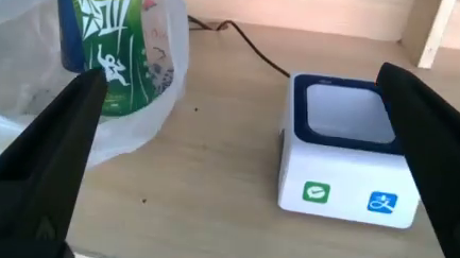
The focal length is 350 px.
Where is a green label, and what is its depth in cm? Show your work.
Location: (106, 1)
Edges: (83, 46), (144, 39)
Size in the image = sqrt((144 - 83)^2 + (46 - 39)^2) = 61 px
True size ≈ 5.2 cm
Distance from the camera = focal length * true size / size in the image = 350 * 5.2 / 61 = 29.8 cm
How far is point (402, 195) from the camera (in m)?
0.23
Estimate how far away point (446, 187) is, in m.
0.09
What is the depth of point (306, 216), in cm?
27.2
